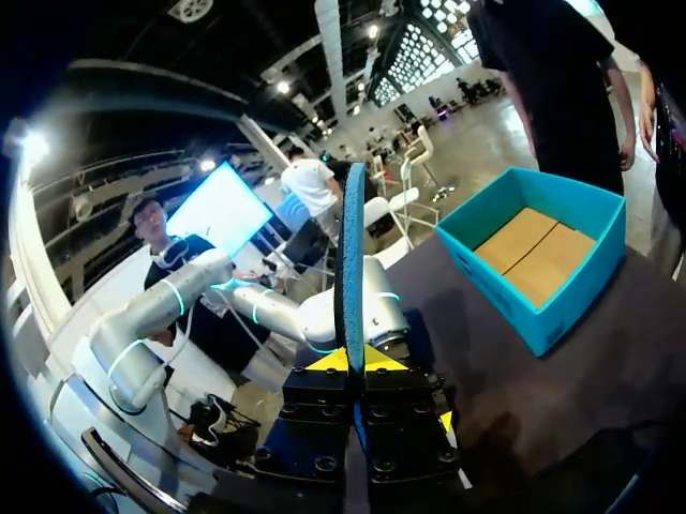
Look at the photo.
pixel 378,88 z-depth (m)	5.62
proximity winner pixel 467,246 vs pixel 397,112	pixel 467,246
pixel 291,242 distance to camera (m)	2.62
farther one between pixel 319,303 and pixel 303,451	pixel 319,303
